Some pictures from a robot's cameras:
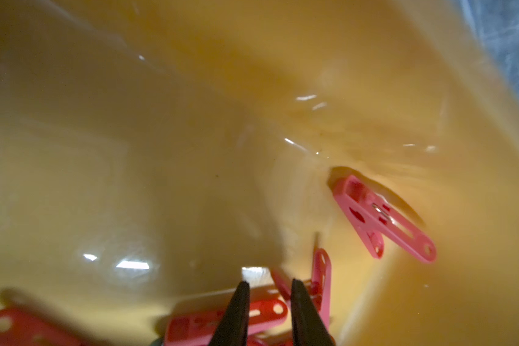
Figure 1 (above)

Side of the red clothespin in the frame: right.
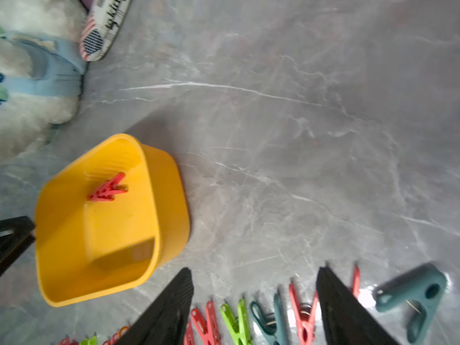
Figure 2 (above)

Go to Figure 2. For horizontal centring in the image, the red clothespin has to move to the left.
